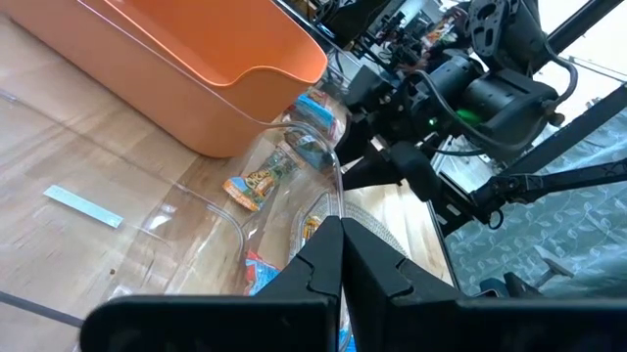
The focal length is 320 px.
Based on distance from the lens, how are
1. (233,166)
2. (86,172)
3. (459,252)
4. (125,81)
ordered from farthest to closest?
(459,252)
(233,166)
(125,81)
(86,172)

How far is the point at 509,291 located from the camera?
1.57 meters

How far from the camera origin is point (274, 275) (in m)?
0.24

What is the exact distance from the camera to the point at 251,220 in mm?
279

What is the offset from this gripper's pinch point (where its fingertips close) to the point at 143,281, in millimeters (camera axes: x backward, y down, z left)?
(-78, 42, 113)

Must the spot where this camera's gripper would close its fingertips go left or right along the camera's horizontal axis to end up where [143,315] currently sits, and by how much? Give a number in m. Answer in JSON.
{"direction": "left", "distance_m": 0.028}

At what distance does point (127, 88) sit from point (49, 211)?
12.3 cm

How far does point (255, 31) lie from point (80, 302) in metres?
0.33

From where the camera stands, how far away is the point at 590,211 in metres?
1.81

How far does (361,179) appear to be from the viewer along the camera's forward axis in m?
0.37

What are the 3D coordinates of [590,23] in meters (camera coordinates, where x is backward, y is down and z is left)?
(-0.526, -0.261, -0.459)

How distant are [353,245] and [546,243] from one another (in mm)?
2328

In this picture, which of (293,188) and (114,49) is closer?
(114,49)

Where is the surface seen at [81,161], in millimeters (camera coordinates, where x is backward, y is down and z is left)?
(-213, -12, 159)

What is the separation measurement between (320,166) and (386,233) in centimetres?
12.8

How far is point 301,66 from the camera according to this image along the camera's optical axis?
1.167ft

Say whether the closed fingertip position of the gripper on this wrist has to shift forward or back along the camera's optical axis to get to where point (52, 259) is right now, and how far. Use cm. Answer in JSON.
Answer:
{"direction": "forward", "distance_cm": 5.5}

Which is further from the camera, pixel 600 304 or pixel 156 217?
pixel 156 217

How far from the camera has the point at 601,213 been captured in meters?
1.76

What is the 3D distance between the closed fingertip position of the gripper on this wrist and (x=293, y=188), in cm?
24.9

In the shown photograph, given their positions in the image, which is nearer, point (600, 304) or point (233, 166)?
point (600, 304)

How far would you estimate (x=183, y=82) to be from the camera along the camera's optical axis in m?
0.24

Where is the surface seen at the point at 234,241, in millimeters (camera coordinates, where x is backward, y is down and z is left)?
(-252, 49, 65)

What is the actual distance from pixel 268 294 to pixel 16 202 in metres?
0.19

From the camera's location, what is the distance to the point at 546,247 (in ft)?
6.24

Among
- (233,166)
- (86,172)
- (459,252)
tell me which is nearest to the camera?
(86,172)

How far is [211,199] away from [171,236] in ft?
0.17
